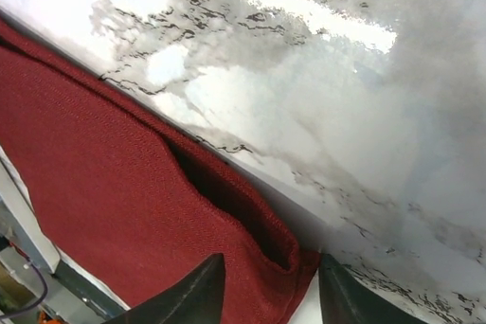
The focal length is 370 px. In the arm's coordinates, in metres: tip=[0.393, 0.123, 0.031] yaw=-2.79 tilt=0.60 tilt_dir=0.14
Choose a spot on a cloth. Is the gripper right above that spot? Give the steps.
Cloth: at (130, 196)
Where the gripper would land: (283, 247)
Gap right in the image ≈ -0.107 m
Gap up in the image ≈ -0.021 m, after correcting for the viewing angle (in raw pixels, the point is above the landing spot)
Image right, in the arm's axes = (cos(yaw), sin(yaw)) = (cos(-2.79), sin(-2.79)) = (-0.939, -0.344)
Image up, in the arm's axes = (-sin(yaw), cos(yaw)) = (0.344, -0.939)
Move = gap right · image right + gap up · image up = -0.107 · (-0.939, -0.344) + (-0.021) · (0.344, -0.939) = (0.093, 0.057) m
Goal = tip + move = (0.393, 0.123) + (0.093, 0.057) = (0.486, 0.180) m
Length of the move = √(0.093² + 0.057²) = 0.109 m
Lined up (within 0.02 m)? 0.109 ≥ 0.02, so no
